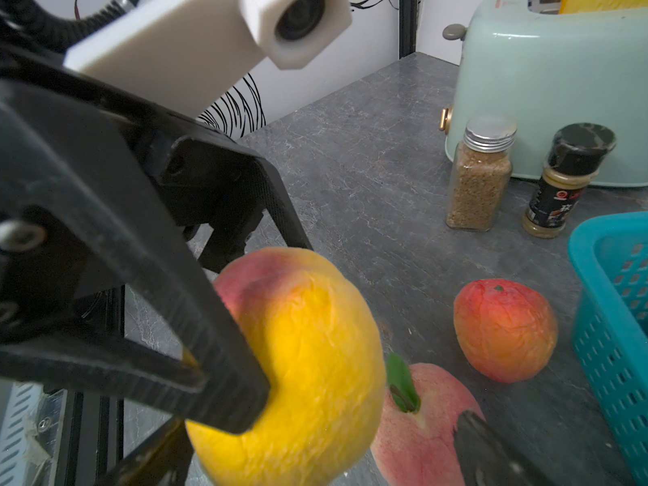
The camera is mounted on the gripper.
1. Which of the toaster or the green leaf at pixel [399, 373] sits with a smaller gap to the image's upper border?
the toaster
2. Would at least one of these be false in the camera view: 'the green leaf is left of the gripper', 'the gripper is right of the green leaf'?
yes
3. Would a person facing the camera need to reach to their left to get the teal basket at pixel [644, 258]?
yes
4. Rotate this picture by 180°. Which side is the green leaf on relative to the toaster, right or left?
right
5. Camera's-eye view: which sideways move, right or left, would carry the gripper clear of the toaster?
left
